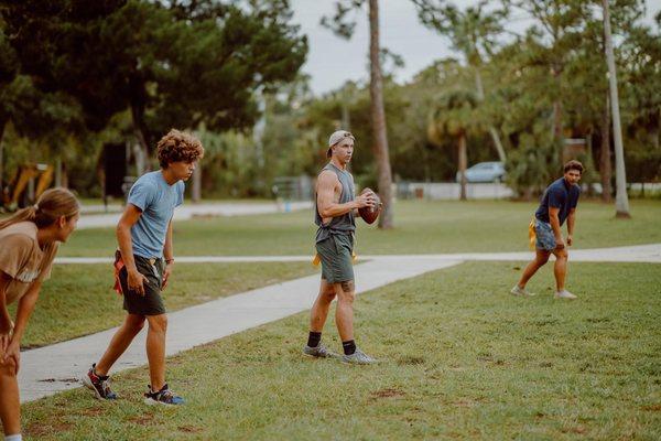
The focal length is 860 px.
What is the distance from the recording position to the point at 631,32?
31562 mm

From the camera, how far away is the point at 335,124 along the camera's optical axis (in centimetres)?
6075

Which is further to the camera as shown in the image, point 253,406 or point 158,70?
point 158,70

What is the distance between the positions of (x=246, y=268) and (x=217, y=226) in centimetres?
1515

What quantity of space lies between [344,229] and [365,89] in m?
63.5

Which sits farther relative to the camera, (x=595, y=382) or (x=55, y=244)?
(x=595, y=382)

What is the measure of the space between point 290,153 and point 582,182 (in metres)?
28.4

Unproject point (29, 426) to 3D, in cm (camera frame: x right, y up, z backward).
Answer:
(-193, -132, -549)

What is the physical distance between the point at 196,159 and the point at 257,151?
62.7 metres

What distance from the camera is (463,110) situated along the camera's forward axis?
54.2 m

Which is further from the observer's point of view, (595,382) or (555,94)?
(555,94)

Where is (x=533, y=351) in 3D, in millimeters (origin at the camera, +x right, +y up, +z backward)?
(1750, -1124, -7375)

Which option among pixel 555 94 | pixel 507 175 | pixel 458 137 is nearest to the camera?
pixel 555 94

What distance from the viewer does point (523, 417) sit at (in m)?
5.37

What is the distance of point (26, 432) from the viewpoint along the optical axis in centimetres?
533

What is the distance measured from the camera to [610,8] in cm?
3045

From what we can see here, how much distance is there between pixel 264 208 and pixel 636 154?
19.3 meters

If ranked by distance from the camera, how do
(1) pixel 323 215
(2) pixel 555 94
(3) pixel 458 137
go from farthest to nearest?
1. (3) pixel 458 137
2. (2) pixel 555 94
3. (1) pixel 323 215

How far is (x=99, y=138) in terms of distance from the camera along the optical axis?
38.5 meters

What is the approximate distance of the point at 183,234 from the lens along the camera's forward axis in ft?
86.5

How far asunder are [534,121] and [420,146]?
20.5 m

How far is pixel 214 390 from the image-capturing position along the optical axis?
629 centimetres

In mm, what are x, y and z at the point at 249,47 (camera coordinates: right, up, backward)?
(-2569, 5469, -27172)
